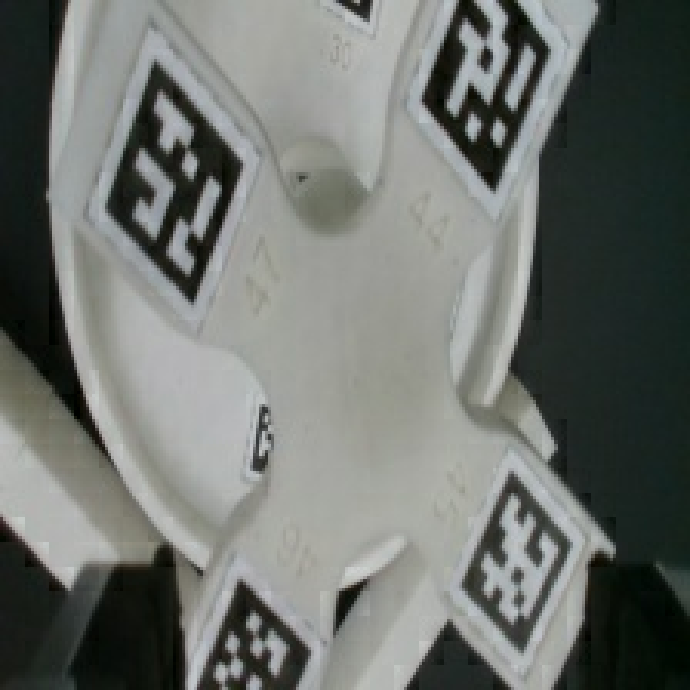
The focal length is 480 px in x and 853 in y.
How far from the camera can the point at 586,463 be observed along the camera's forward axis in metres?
0.271

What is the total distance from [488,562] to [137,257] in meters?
0.085

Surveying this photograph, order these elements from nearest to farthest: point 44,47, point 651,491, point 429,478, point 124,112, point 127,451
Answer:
point 124,112, point 429,478, point 44,47, point 127,451, point 651,491

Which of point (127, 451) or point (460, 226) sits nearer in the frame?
point (460, 226)

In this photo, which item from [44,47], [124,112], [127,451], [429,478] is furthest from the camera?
[127,451]

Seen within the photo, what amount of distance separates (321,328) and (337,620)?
17.6 cm

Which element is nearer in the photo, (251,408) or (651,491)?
(251,408)

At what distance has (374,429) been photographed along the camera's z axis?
11.0 centimetres

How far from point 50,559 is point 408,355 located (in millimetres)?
164

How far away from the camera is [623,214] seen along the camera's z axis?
9.71 inches

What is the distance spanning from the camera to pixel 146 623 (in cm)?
7.2

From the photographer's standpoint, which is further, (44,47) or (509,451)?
(44,47)

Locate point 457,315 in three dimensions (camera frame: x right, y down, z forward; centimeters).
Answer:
(5.2, -0.6, 23.3)

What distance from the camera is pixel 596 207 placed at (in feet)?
0.797

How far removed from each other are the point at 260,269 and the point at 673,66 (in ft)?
0.764

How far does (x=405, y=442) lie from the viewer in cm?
11.0

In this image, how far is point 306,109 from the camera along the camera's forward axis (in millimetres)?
206

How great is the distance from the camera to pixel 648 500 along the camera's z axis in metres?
0.285

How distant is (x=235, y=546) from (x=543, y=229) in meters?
0.189

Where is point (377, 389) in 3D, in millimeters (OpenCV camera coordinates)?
(6, 6, 108)

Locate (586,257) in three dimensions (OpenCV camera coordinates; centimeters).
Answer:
(12.0, -2.3, 24.7)

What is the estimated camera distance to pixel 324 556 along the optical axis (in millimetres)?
111
